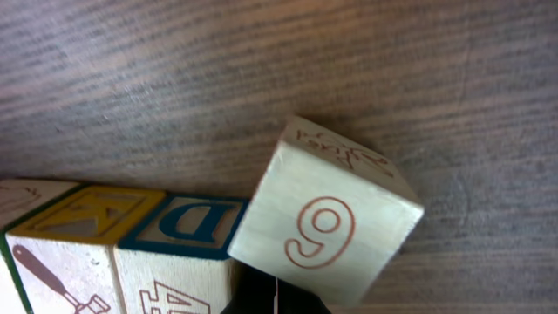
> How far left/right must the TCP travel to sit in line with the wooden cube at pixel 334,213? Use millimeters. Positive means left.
-12
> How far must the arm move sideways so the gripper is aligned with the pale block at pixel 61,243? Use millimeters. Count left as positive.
54
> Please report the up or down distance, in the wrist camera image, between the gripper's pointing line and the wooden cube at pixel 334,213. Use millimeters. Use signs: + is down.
-37
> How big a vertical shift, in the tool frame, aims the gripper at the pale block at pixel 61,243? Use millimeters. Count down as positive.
-22
